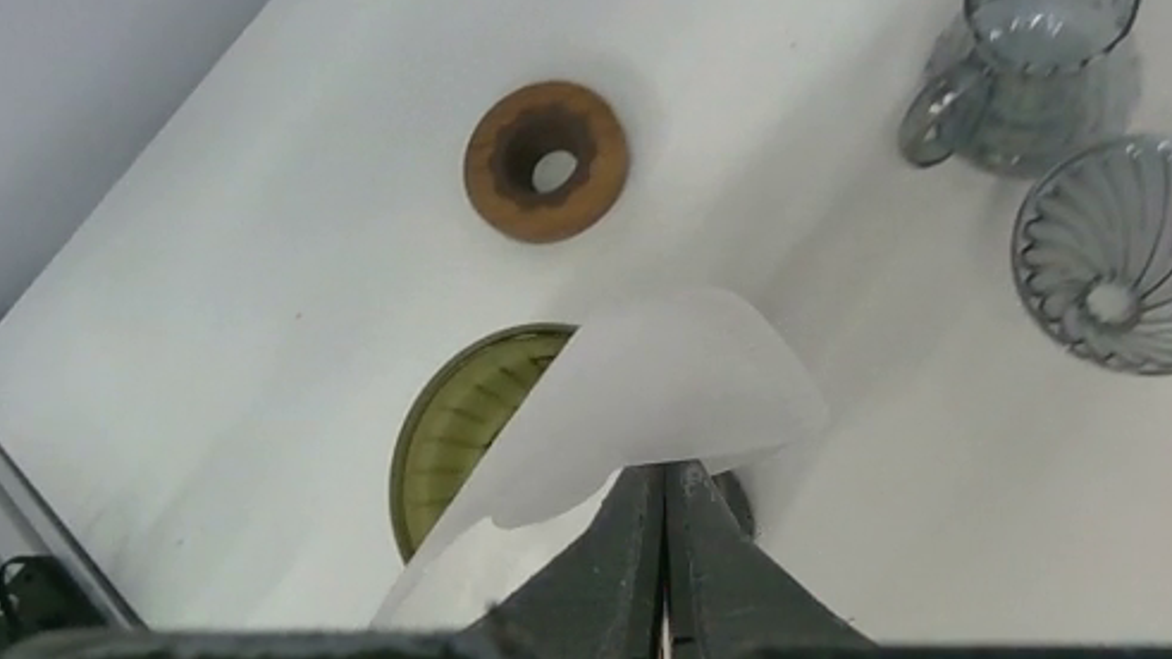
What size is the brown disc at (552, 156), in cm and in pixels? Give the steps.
Actual size ≈ 9.7 cm
Edge pixels: (488, 221), (606, 103)
Size in pixels = √((606 - 488)² + (221 - 103)²) = 167 px
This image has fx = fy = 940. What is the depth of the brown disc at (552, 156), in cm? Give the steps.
Distance = focal length × actual size / size in pixels = 940 × 9.7 / 167 = 54.6 cm
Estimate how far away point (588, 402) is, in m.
0.157
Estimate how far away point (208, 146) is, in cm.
64.1
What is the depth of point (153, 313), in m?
0.619
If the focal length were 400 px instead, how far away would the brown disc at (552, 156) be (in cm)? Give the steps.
Distance = focal length × actual size / size in pixels = 400 × 9.7 / 167 = 23.2 cm
